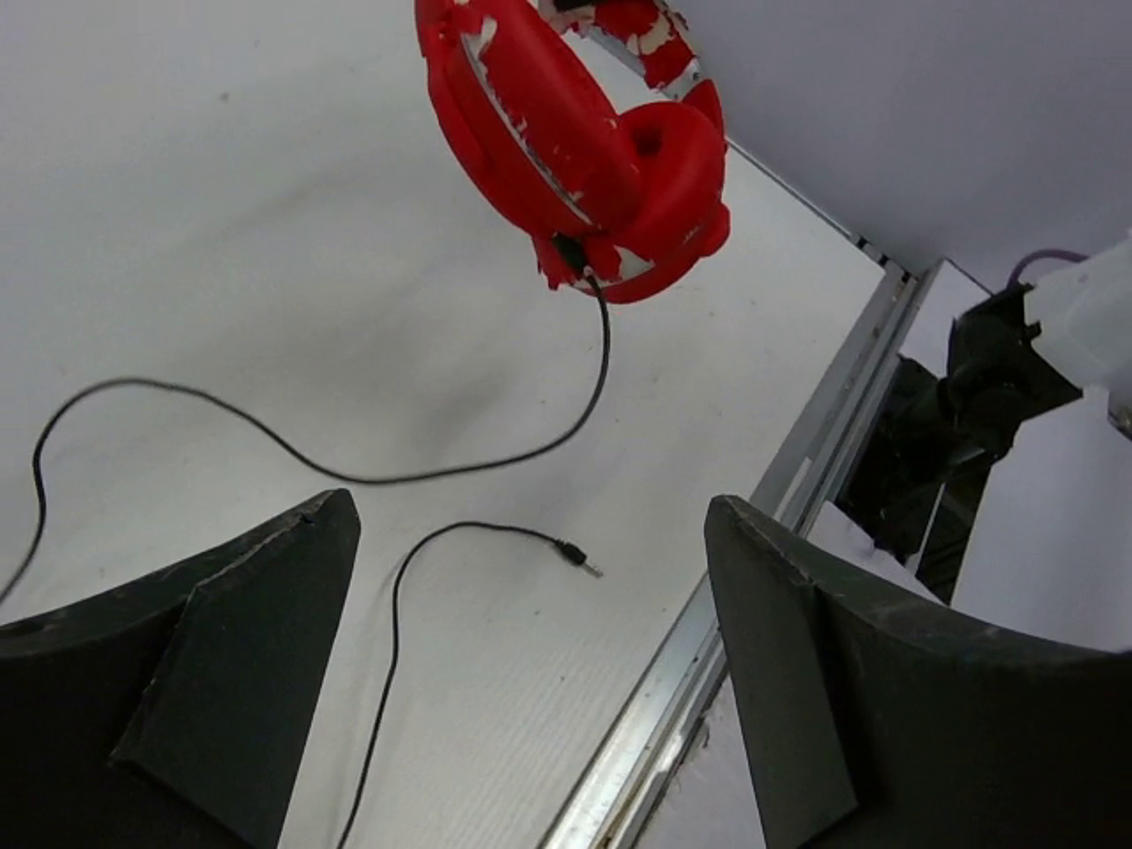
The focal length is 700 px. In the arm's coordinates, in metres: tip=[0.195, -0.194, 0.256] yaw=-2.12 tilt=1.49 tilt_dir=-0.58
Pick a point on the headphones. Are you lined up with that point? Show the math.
Headphones: at (584, 142)
Going straight down, the gripper lands at: (381, 726)
Gap right in the picture: about 0.017 m
Gap up in the picture: about 0.141 m
Picture right, in the arm's axes = (cos(yaw), sin(yaw)) = (cos(-2.12), sin(-2.12)) = (-0.522, -0.853)
Picture up, in the arm's axes = (-sin(yaw), cos(yaw)) = (0.853, -0.522)
Move = gap right * picture right + gap up * picture up = 0.017 * (-0.522, -0.853) + 0.141 * (0.853, -0.522) = (0.111, -0.088) m
Goal = tip + move = (0.195, -0.194) + (0.111, -0.088) = (0.306, -0.282) m
Length of the move = sqrt(0.111^2 + (-0.088)^2) = 0.142 m
Lined up (within 0.02 m)? 0.142 >= 0.02, so no
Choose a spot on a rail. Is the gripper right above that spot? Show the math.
Rail: at (818, 464)
Going straight down, the gripper lands at: (381, 726)
Gap right in the picture: about 0.303 m
Gap up in the picture: about 0.211 m
Picture right, in the arm's axes = (cos(yaw), sin(yaw)) = (cos(-2.12), sin(-2.12)) = (-0.522, -0.853)
Picture up, in the arm's axes = (-sin(yaw), cos(yaw)) = (0.853, -0.522)
Move = gap right * picture right + gap up * picture up = 0.303 * (-0.522, -0.853) + 0.211 * (0.853, -0.522) = (0.022, -0.369) m
Goal = tip + move = (0.195, -0.194) + (0.022, -0.369) = (0.217, -0.563) m
Length of the move = sqrt(0.022^2 + (-0.369)^2) = 0.370 m
Lined up (within 0.02 m)? 0.370 >= 0.02, so no
